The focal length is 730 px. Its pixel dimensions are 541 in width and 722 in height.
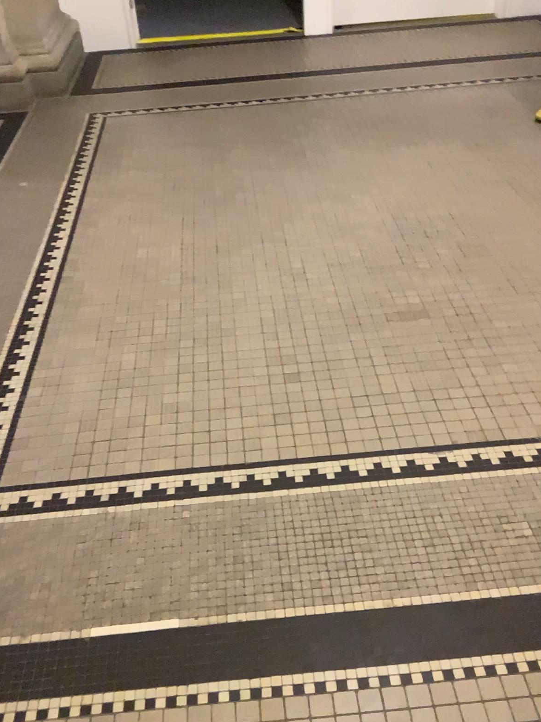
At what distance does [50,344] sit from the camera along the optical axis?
7.54 feet

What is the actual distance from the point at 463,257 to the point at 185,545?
1.50 meters

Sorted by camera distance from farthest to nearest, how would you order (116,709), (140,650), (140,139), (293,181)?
(140,139) → (293,181) → (140,650) → (116,709)

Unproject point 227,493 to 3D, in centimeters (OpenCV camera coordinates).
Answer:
(-10, 32, 175)

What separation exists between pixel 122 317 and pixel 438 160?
1710 mm

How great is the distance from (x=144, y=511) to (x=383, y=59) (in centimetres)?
384

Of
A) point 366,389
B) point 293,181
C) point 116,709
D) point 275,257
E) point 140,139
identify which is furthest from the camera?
point 140,139

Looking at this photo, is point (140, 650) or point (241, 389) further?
point (241, 389)

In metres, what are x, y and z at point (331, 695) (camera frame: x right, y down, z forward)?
(0.11, 0.60, 1.32)

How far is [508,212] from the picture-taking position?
2.85 m

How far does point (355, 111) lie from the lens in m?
3.91

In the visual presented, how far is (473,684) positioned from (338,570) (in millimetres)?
351

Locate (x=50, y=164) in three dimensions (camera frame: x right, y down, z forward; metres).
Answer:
(-1.07, -0.95, 3.54)

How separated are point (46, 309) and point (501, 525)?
1607 mm

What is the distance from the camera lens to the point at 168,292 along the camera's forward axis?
2508mm

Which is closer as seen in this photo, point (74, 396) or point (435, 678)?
point (435, 678)

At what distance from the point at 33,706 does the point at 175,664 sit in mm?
264

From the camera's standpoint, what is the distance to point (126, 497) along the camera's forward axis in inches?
69.2

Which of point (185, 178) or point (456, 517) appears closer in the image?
point (456, 517)

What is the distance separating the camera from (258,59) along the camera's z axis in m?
4.84

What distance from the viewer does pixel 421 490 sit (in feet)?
5.66

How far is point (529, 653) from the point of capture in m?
1.36

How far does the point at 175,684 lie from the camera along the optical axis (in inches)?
53.3
